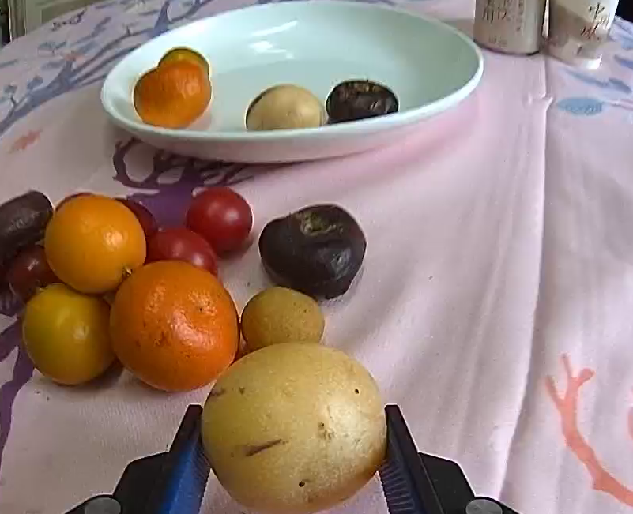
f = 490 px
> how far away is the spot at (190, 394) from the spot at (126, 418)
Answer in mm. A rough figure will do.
about 26 mm
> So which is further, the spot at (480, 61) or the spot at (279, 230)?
the spot at (480, 61)
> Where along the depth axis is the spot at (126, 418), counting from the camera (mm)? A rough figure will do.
about 159 mm
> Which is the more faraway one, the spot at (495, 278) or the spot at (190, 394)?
the spot at (495, 278)
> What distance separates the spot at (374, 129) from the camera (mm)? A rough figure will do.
about 226 mm
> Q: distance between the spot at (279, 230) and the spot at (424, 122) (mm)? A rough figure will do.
about 104 mm
